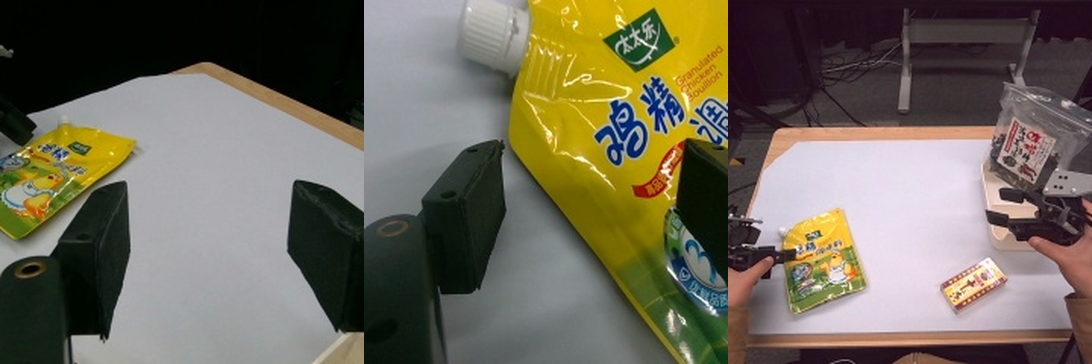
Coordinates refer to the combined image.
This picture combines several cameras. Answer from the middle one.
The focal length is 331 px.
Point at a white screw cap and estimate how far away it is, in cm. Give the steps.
Position in the image: (493, 35)
Endpoints: (461, 24), (527, 47)
Size in pixels = √((527 − 461)² + (47 − 24)²) = 70 px
True size ≈ 2.1 cm
Distance from the camera = focal length × true size ÷ size in pixels = 331 × 2.1 ÷ 70 = 9.9 cm
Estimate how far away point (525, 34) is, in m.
0.109
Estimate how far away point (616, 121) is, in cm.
12.3
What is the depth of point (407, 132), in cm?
10.9
